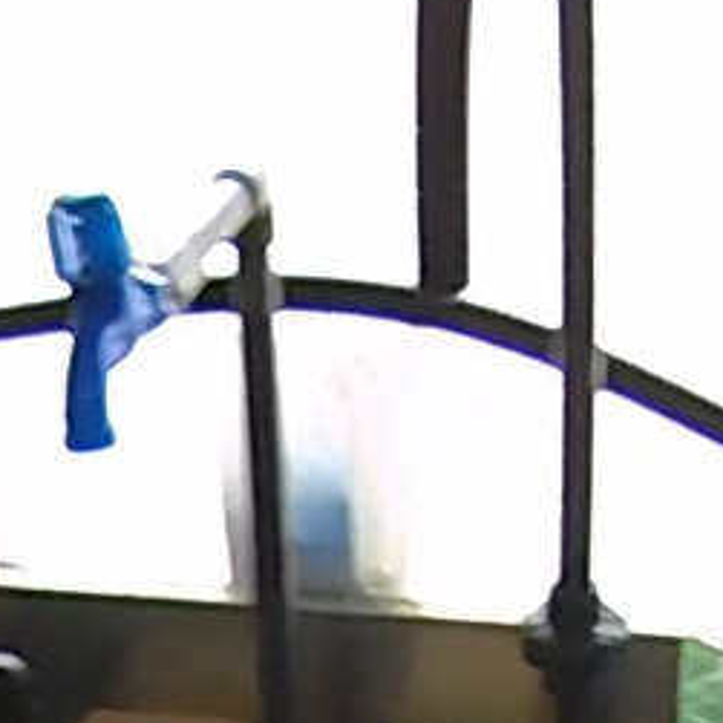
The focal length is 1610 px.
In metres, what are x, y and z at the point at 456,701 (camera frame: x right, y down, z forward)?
(0.053, 0.190, 0.894)

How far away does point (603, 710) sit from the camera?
77.9 cm

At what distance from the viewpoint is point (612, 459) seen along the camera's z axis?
0.847 metres

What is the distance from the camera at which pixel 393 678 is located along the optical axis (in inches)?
35.66

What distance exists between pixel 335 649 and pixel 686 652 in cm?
22.5

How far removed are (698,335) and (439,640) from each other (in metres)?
0.518

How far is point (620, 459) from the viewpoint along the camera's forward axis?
0.846m

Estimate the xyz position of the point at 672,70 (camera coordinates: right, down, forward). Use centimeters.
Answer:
(24.2, -22.6, 124.7)

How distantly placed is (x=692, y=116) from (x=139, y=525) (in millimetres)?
527

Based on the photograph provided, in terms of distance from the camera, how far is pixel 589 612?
0.747m

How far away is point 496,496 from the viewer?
0.968 metres

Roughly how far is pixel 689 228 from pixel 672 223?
17 mm

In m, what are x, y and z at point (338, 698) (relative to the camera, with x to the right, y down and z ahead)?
(-0.013, 0.193, 0.916)

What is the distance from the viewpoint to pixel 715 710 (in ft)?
2.513

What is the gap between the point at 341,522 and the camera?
2.810ft

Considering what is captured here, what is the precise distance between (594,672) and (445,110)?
1.208 feet

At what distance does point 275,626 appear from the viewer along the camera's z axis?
2.601ft
